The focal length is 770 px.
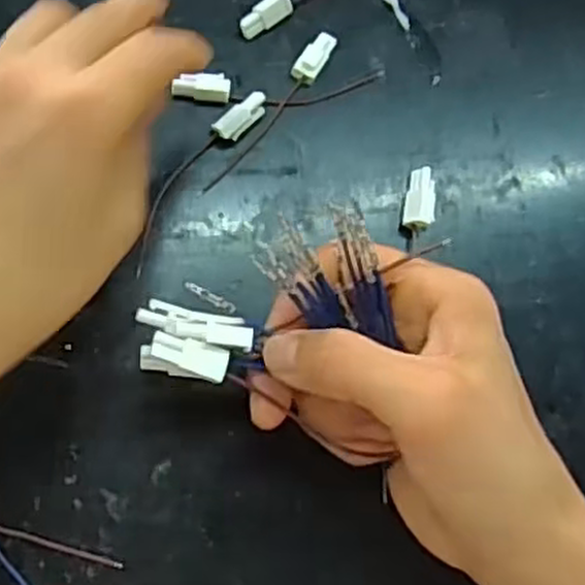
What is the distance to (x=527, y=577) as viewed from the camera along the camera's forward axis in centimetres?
24.8

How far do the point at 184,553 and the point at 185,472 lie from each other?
0.088 ft

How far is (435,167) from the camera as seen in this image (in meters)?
0.34

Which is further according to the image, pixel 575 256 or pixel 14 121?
pixel 575 256

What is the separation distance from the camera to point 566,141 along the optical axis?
1.164ft

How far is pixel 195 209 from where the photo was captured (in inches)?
12.49

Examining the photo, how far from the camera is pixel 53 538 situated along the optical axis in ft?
0.92

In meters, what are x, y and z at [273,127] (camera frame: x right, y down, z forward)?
(-0.008, -0.072, 0.332)

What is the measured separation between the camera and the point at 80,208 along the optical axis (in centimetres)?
21.7

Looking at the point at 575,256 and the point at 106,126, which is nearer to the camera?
the point at 106,126

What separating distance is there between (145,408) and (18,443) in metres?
0.05

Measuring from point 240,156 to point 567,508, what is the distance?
0.17 metres

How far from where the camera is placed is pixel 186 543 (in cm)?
28.8

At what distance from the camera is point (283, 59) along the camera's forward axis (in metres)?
0.34

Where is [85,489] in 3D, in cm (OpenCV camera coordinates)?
(-7.7, 7.1, 28.6)

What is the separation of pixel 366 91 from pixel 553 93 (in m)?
0.08

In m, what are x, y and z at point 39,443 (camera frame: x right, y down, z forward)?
(-0.094, 0.055, 0.287)

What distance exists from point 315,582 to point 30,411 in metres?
0.12

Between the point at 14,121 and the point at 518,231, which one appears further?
the point at 518,231

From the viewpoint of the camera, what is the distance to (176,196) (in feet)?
1.04

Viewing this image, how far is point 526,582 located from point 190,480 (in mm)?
113
